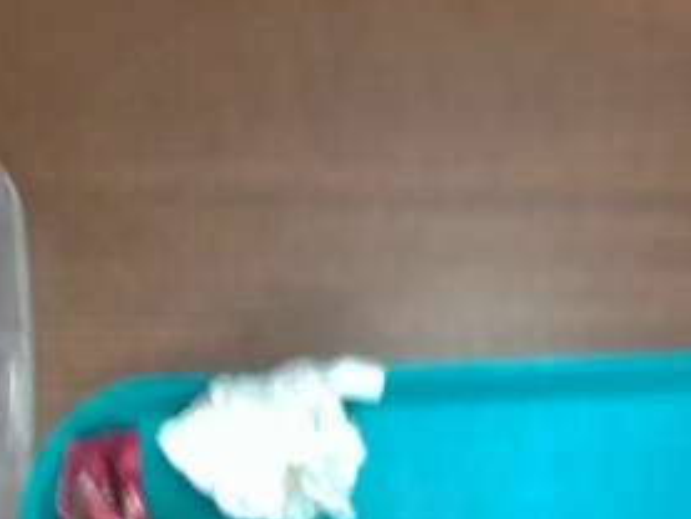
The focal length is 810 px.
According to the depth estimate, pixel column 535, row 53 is three hundred fifty-three millimetres from the camera.
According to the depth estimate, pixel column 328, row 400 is two hundred seventy-two millimetres from the camera.
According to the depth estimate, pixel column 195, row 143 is three hundred thirty-five millimetres from the camera.
